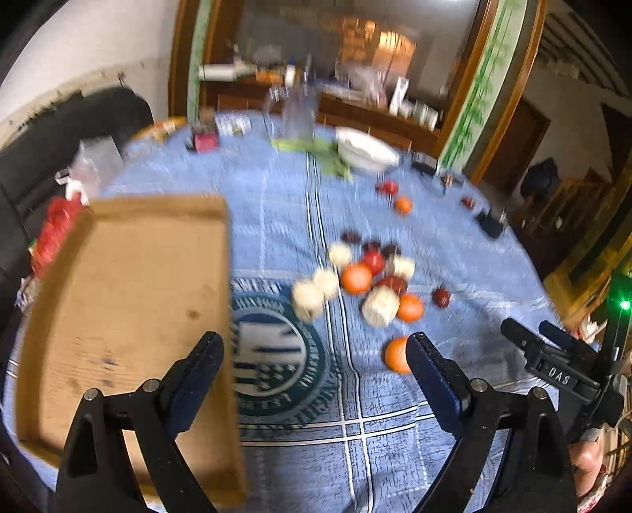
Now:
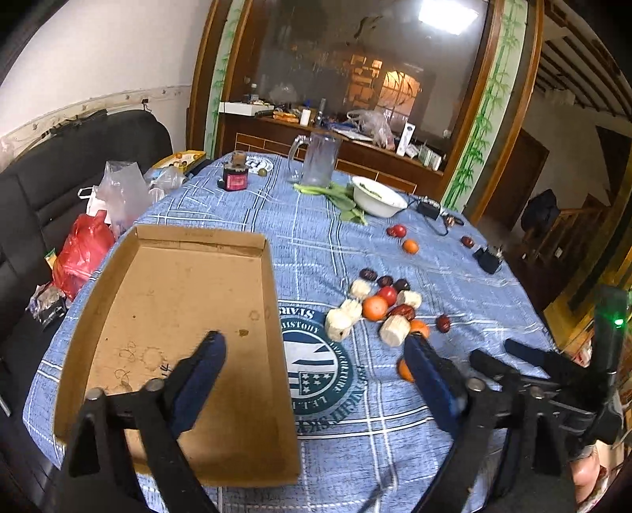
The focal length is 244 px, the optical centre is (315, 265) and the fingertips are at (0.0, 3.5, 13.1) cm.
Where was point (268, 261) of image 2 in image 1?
[227, 227]
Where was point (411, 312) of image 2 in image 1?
[402, 284]
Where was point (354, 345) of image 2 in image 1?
[329, 326]
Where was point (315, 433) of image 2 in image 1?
[276, 439]
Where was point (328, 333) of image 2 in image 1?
[296, 312]
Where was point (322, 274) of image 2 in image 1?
[293, 240]
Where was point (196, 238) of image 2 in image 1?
[150, 207]
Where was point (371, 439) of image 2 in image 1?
[346, 447]
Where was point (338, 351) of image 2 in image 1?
[308, 336]
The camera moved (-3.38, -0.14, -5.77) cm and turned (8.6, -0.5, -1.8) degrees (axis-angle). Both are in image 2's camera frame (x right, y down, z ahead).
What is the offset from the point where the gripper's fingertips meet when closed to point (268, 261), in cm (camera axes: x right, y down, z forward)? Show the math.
In image 1: (227, 227)
Lens distortion: too large to triangulate
Estimated depth: about 31.5 cm
Right of the camera = (x - centre x) * depth / focal length = (268 - 315) * 31.5 / 244 = -6.1 cm
Down from the camera = (y - centre y) * depth / focal length = (261 - 265) * 31.5 / 244 = -0.5 cm
Offset = (right, down, depth) - fingertips = (-6.1, -0.5, 31.5) - (0.0, 3.5, 13.1) = (-6.1, -4.0, 18.4) cm
Is that point where the fingertips would close? no
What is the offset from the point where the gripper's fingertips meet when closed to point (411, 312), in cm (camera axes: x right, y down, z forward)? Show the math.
In image 1: (402, 284)
Lens distortion: too large to triangulate
Estimated depth: about 31.5 cm
Right of the camera: about 13.4 cm
Down from the camera: about 6.5 cm
Offset = (right, down, depth) - fingertips = (13.4, 6.5, 31.5) - (0.0, 3.5, 13.1) = (13.4, 3.0, 18.4) cm
Is that point where the fingertips would close? no
